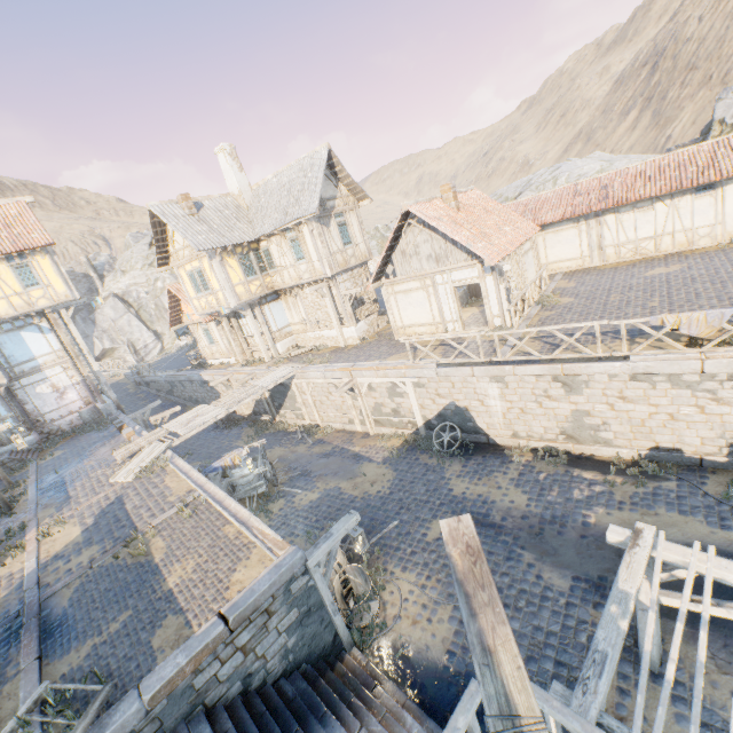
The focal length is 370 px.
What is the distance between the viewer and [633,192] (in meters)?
18.1

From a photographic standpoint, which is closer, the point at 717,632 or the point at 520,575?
the point at 717,632

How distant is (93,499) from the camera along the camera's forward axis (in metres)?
12.3

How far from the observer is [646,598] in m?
6.04

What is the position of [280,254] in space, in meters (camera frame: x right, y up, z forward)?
(-4.82, 6.22, 20.42)

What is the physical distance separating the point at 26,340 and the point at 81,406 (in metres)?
4.46

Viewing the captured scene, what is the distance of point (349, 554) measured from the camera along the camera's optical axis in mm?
11156

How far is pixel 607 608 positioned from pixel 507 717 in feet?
14.4

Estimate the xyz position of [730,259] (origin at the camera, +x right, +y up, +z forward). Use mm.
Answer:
(15092, 4444, 15211)

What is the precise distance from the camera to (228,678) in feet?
21.2

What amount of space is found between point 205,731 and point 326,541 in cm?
335

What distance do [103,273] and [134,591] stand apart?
6100cm

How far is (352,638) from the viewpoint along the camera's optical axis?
8.53 m

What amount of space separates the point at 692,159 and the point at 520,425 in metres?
16.6

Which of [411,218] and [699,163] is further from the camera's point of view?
[699,163]

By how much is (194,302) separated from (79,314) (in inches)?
1700

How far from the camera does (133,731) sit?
5.50 m

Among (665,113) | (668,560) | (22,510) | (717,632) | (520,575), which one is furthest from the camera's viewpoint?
(665,113)

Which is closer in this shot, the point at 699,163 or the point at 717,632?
the point at 717,632

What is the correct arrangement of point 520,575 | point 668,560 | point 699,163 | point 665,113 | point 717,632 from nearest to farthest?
point 668,560 < point 717,632 < point 520,575 < point 699,163 < point 665,113

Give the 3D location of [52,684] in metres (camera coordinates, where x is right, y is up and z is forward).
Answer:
(-5.19, -5.24, 6.05)

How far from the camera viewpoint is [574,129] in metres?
76.8

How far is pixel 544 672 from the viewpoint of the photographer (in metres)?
7.06
